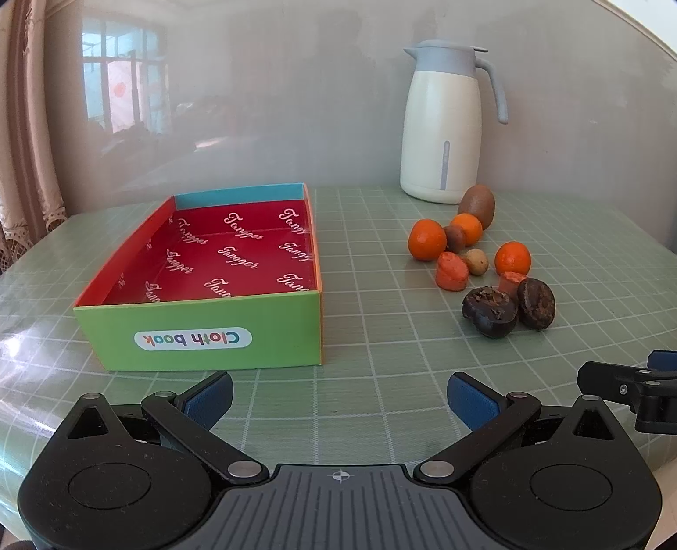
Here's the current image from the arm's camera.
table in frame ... Yep.
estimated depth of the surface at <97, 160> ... 52.3 centimetres.
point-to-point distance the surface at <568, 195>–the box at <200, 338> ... 77.7 centimetres.
